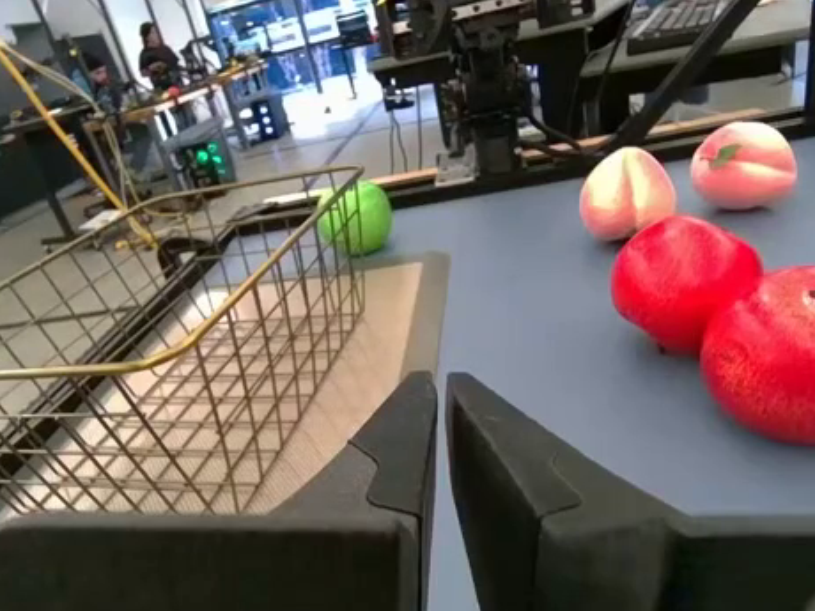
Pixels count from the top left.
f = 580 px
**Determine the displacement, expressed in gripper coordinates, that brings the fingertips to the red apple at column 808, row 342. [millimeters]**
166 millimeters to the right; 41 millimeters down; 121 millimeters forward

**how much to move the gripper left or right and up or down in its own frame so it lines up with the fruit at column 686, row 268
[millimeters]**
157 millimeters to the right; 35 millimeters down

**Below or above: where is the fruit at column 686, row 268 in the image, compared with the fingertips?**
above

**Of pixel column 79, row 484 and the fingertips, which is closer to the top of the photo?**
the fingertips

